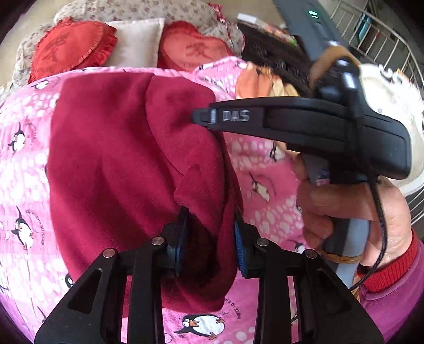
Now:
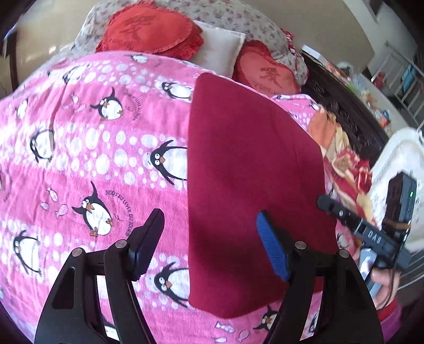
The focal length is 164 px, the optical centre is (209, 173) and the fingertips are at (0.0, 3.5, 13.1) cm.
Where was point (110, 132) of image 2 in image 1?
[18, 162]
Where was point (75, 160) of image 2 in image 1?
[6, 192]
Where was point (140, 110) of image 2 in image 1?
[36, 134]
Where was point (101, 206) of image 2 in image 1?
[25, 224]
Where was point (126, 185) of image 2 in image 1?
[34, 202]
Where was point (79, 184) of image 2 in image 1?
[11, 211]
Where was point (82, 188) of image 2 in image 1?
[13, 213]
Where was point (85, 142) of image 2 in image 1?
[7, 176]
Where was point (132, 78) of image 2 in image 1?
[33, 107]
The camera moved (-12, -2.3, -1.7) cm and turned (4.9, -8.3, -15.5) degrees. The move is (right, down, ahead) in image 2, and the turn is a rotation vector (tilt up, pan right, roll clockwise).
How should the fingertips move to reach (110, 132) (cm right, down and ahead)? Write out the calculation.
In image 1: (18, 162)
Lens distortion: too large to triangulate
Depth ≈ 16.7 cm
Right of the camera ≈ -12.0 cm
Down from the camera ≈ -4.9 cm
Offset = (right, down, depth) - fingertips = (-12.0, -4.9, 16.7) - (0.0, 3.5, 13.1) = (-12.0, -8.4, 3.6) cm
Is that point where the fingertips would close? no
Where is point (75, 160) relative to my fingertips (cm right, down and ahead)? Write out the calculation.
In image 1: (6, 192)
Lens distortion: too large to triangulate
Depth ≈ 14.2 cm
Right of the camera ≈ -15.5 cm
Down from the camera ≈ -1.5 cm
Offset = (right, down, depth) - fingertips = (-15.5, -1.5, 14.2) - (0.0, 3.5, 13.1) = (-15.5, -5.0, 1.1) cm
Is that point where the fingertips would close? no
